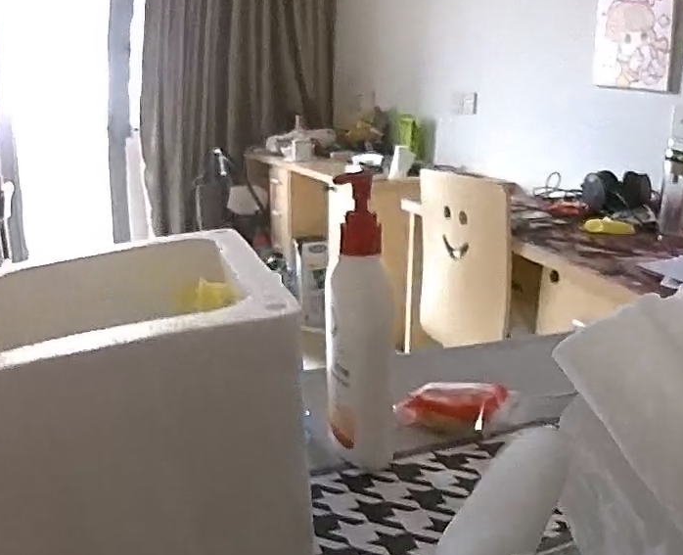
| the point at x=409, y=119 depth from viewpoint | 105.1 inches |
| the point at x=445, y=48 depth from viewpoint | 96.6 inches |
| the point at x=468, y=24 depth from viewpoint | 89.7 inches |
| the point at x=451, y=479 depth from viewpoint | 15.2 inches |
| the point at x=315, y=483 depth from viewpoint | 15.3 inches |
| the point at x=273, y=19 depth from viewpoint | 141.4 inches |
